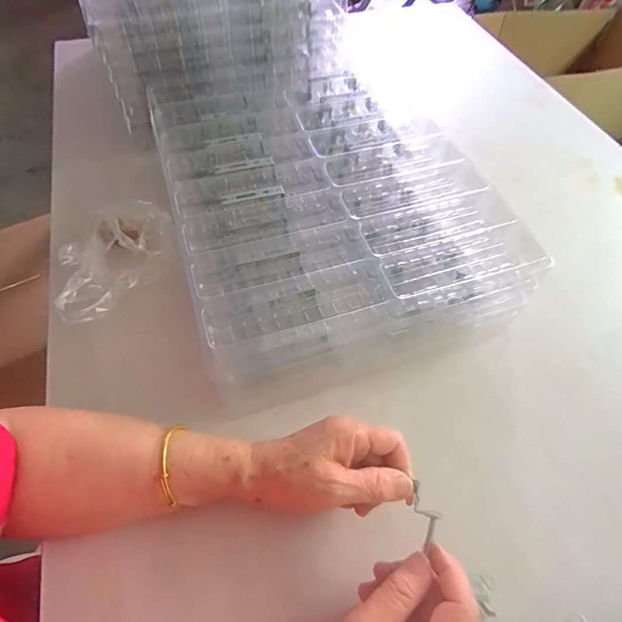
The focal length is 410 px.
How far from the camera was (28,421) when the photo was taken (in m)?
0.33

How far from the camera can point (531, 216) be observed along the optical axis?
0.58 meters

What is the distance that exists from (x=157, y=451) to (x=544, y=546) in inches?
13.46

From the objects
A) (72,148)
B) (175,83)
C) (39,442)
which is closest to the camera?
(39,442)

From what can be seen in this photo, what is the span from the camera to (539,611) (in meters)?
0.33

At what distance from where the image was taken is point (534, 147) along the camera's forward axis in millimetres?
702

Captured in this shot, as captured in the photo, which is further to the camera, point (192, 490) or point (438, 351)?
point (438, 351)

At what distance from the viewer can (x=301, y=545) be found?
343mm

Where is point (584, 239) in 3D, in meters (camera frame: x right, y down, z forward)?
(0.377, -0.098, 0.563)

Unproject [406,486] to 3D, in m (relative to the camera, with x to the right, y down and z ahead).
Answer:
(0.073, 0.134, 0.313)

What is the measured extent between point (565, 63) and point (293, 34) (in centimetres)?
212.5

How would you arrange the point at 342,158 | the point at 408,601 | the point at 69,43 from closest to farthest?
the point at 408,601 < the point at 342,158 < the point at 69,43

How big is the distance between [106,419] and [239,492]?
0.13m

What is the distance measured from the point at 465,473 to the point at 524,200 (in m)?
0.41

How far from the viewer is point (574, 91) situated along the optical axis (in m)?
1.75

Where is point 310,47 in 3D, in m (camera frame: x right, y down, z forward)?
(0.000, -0.402, 0.622)

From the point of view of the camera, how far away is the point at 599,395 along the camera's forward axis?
44.2cm

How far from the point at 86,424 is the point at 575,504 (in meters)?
0.44

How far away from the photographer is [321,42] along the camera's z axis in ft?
2.04

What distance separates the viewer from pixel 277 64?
24.71 inches

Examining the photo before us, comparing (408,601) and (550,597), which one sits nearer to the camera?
(408,601)

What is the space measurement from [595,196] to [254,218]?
20.79 inches

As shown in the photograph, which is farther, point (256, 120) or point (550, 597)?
point (256, 120)
